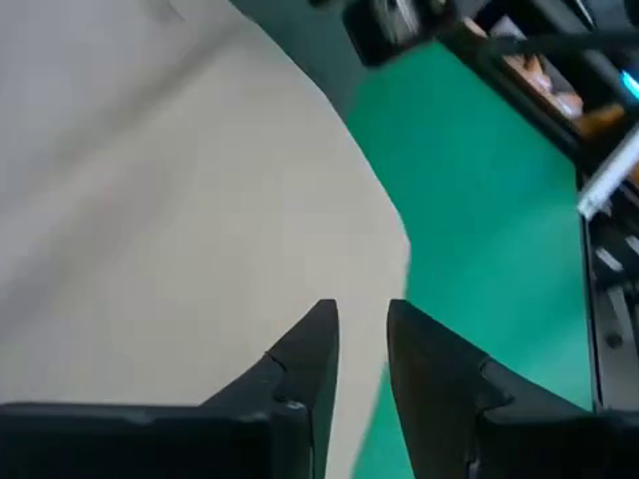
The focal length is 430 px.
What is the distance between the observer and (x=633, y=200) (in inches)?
25.19

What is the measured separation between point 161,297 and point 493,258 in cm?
30.5

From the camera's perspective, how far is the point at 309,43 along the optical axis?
32.9 cm

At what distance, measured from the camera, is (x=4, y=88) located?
0.217 meters

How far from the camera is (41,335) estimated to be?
182 millimetres

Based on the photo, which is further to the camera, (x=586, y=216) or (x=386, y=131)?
(x=586, y=216)

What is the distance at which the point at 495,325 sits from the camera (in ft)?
1.174

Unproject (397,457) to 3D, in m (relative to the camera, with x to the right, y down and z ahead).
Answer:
(0.045, 0.125, 0.246)

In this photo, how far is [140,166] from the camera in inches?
9.30

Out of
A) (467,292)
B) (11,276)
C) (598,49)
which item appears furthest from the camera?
(598,49)

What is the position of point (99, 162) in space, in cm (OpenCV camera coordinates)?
(-11.8, -4.1, 22.6)

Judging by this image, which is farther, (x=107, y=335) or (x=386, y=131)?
(x=386, y=131)

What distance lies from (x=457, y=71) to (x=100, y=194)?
497mm

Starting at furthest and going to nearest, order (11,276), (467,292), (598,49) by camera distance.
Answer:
1. (598,49)
2. (467,292)
3. (11,276)

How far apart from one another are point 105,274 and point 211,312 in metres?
0.055

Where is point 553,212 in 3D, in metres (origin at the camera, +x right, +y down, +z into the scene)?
(0.279, -0.033, 0.520)

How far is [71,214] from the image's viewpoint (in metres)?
0.209

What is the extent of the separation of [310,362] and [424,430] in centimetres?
2.5

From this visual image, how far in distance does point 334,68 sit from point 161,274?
0.220 meters

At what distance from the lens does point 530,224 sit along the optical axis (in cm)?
47.5

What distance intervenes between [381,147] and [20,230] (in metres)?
0.287

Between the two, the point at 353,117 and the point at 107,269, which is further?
the point at 353,117

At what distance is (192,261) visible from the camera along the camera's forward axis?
0.230 metres
